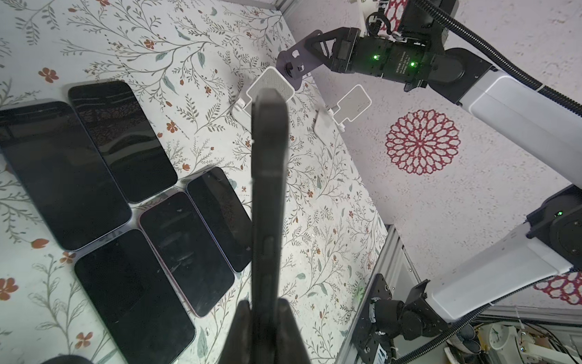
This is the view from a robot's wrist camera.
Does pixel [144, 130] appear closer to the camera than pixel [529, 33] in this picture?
Yes
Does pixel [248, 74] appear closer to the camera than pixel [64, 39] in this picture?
No
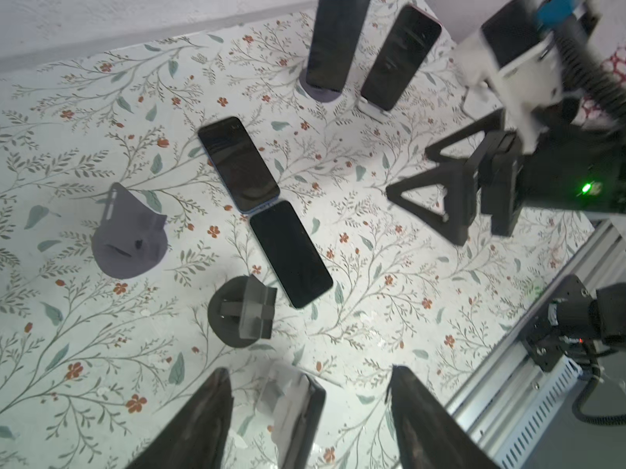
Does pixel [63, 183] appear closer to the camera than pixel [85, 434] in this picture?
No
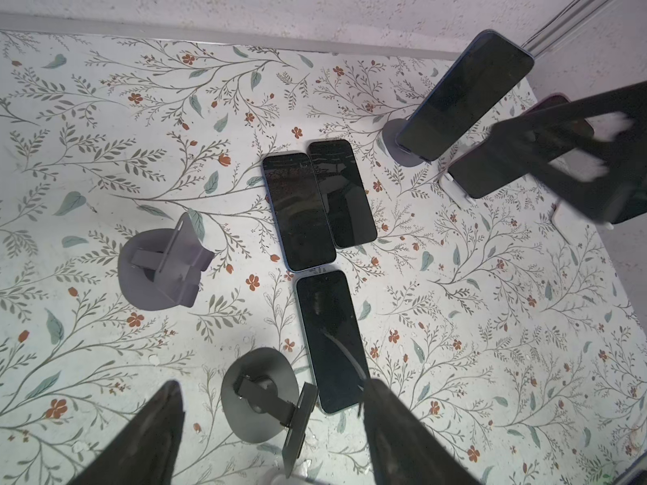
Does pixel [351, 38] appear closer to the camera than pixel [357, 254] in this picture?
No
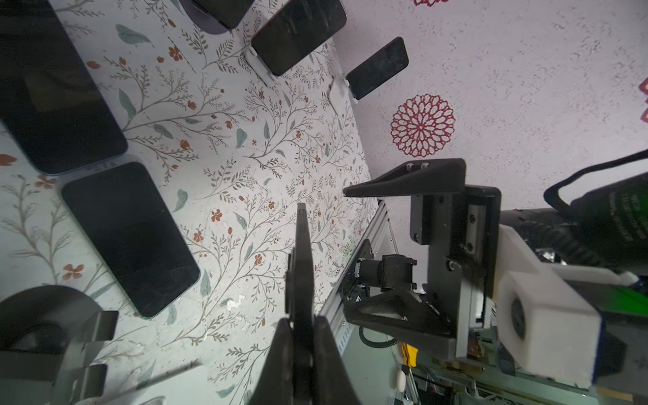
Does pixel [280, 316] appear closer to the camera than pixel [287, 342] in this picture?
No
